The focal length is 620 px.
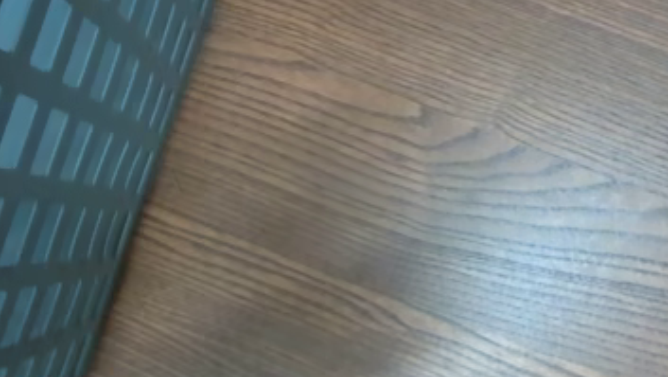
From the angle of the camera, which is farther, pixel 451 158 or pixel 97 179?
pixel 451 158

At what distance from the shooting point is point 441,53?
40.4cm

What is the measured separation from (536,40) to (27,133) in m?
0.30

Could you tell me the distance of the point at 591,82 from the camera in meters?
0.39

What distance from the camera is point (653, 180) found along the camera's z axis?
38.1cm

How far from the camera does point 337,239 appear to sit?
0.40 metres

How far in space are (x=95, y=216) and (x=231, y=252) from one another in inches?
4.38

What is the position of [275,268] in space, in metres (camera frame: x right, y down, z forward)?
(-0.037, 0.052, 0.399)

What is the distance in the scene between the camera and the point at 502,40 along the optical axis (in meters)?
0.40

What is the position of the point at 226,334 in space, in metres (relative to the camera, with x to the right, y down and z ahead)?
(-0.069, 0.094, 0.398)

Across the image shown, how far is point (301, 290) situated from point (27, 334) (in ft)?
0.54

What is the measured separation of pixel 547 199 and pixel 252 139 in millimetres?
195

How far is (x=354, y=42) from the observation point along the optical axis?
410 mm

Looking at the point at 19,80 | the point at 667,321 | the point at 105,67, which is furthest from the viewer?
the point at 667,321

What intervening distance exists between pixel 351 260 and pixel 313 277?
0.03 m

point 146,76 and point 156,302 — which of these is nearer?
point 146,76

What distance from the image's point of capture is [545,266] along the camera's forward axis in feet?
1.25

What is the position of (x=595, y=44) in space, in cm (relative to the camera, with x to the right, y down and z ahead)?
(17.1, -9.4, 39.5)

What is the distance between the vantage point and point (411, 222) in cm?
39.3

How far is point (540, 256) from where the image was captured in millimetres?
383

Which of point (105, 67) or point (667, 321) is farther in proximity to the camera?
point (667, 321)

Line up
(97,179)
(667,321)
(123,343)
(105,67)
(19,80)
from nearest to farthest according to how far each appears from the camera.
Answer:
(19,80), (105,67), (97,179), (667,321), (123,343)

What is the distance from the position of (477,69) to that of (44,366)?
0.30 m
